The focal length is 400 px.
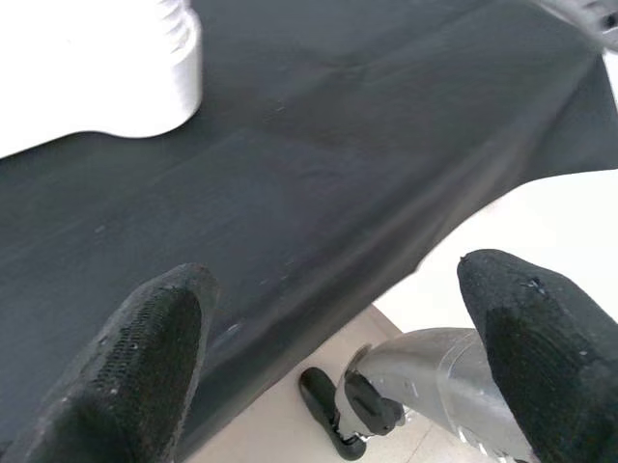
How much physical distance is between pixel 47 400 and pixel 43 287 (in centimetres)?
16.0

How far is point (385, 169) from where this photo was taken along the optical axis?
265 millimetres

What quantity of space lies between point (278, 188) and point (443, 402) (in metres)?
0.258

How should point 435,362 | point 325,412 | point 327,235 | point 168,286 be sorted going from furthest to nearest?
point 325,412, point 435,362, point 327,235, point 168,286

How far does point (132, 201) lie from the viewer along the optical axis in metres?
0.220

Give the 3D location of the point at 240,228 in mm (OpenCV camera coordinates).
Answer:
(-41, -2, 225)

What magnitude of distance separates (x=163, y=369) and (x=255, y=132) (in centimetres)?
20.9

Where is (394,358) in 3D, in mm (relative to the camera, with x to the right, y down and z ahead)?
(94, 144, 447)

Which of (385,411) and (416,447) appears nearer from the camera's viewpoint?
(385,411)

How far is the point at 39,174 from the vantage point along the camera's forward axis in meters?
0.217

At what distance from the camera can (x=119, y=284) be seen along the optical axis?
196mm

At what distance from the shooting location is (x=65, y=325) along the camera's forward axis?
18.2cm

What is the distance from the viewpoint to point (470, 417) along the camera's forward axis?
1.024ft

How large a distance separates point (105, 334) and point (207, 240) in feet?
0.496

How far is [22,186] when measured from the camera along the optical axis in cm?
21.2

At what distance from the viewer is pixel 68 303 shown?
7.38 inches

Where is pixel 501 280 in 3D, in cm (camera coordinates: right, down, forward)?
(4.1, 1.0, 8.4)

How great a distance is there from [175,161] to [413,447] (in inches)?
32.48

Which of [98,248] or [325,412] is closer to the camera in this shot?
[98,248]

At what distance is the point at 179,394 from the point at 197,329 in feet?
0.049

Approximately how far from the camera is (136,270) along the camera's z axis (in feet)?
0.660

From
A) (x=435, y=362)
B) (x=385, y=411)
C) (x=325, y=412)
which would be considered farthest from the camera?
(x=325, y=412)

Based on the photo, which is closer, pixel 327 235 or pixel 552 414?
pixel 552 414
